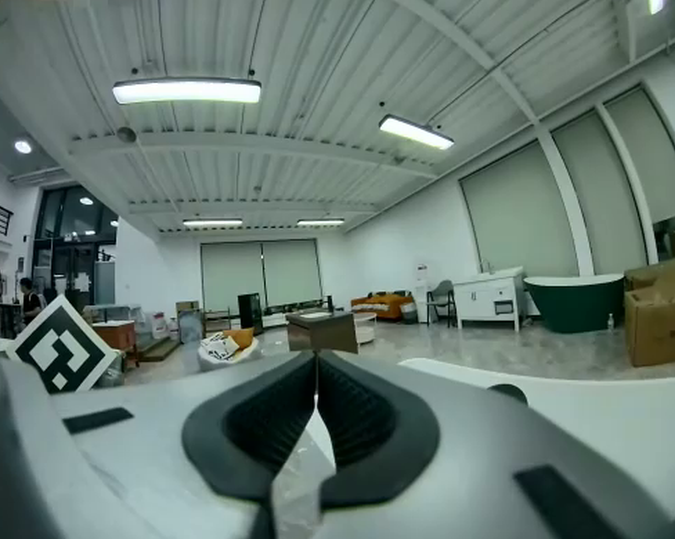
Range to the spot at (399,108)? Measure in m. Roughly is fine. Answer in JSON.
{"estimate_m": 2.0}
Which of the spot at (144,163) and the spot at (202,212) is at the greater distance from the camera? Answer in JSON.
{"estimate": "spot at (202,212)"}
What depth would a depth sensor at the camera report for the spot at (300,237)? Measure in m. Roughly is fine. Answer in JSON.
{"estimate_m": 5.9}
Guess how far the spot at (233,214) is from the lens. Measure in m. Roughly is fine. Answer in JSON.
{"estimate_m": 4.0}
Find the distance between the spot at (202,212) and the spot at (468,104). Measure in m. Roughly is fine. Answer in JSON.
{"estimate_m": 4.6}
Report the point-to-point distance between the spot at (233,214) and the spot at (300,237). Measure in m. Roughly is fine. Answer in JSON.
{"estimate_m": 2.2}
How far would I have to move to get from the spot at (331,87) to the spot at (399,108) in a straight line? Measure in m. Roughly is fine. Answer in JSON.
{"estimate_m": 0.9}
